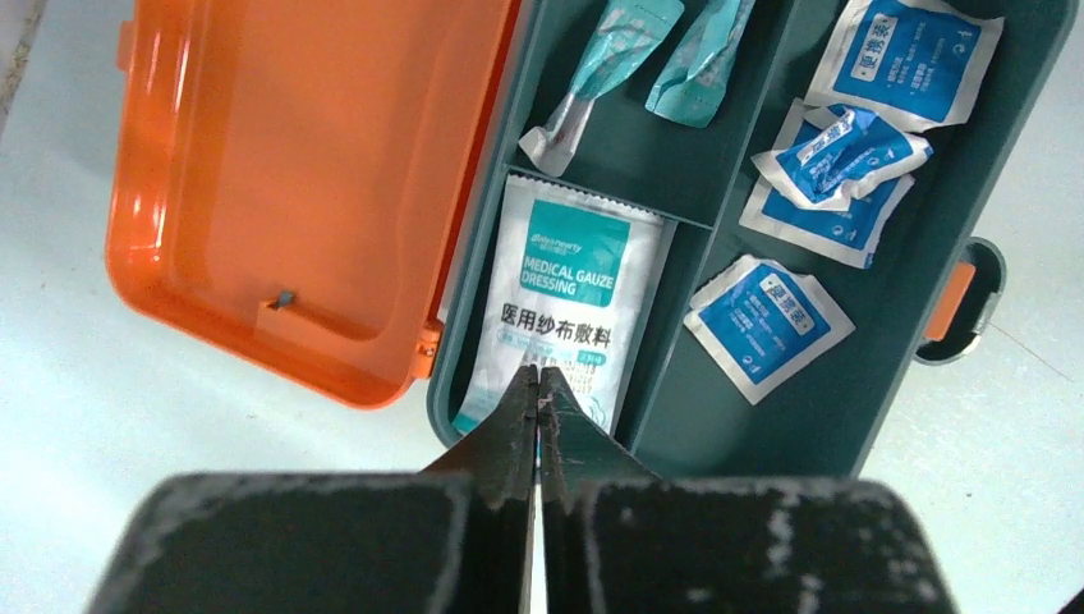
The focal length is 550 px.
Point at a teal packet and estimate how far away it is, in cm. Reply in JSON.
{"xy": [687, 96], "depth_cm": 19.1}
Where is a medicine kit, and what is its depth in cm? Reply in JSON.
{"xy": [329, 120], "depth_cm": 23.0}
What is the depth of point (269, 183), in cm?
24.2
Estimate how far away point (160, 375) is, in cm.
35.3
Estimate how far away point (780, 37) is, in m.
0.17
